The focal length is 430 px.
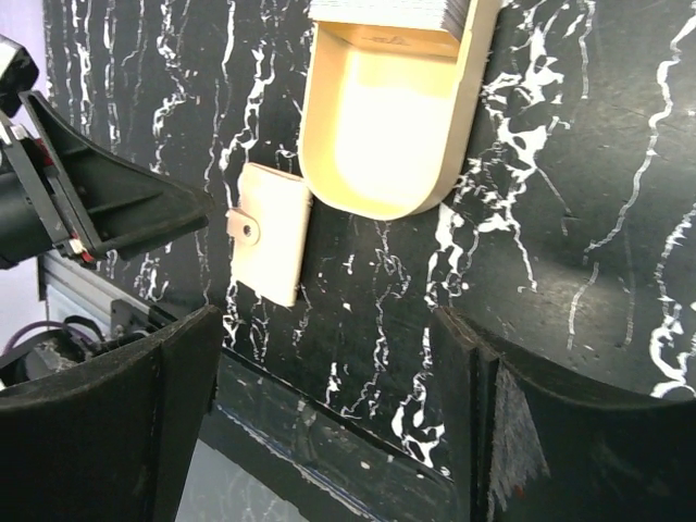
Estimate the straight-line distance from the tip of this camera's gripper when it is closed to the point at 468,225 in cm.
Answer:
15.6

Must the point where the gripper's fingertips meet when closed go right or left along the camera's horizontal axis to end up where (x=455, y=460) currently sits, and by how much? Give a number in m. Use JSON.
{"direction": "right", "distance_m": 0.037}

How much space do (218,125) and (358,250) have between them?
7.17 inches

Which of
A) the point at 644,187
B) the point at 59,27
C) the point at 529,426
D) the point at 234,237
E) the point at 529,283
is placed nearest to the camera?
the point at 529,426

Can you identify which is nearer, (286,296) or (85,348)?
(286,296)

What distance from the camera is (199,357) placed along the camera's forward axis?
118 millimetres

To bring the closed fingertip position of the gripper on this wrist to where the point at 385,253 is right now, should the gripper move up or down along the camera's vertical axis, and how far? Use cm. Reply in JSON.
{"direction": "up", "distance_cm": 2.5}

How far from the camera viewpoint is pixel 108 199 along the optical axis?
10.65 inches

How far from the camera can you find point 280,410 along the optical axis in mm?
409

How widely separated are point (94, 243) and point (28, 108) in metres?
0.084

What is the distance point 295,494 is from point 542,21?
1.400 feet

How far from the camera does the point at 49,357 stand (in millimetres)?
388

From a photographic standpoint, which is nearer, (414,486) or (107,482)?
(107,482)

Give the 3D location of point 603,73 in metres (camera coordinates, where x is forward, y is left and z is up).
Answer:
(0.220, -0.132, 0.100)

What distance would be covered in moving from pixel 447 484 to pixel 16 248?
13.33 inches

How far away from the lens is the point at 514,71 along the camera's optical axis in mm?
243

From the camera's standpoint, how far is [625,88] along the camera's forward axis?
0.216m

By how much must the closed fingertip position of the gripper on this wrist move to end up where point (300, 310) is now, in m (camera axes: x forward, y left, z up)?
(0.218, 0.033, -0.022)

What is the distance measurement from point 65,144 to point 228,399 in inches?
11.57

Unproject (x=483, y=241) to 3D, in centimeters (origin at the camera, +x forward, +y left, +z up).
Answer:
(27.0, -8.5, 1.5)

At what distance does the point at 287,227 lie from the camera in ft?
1.106

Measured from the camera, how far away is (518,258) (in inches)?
10.23

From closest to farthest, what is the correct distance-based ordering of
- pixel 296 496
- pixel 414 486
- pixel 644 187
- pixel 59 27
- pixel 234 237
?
pixel 644 187 < pixel 414 486 < pixel 234 237 < pixel 296 496 < pixel 59 27

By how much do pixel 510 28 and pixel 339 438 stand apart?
1.080 feet

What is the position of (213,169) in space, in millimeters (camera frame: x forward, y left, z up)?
(399, 126, 90)

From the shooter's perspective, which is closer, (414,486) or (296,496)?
(414,486)

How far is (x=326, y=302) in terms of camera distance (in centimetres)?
35.0
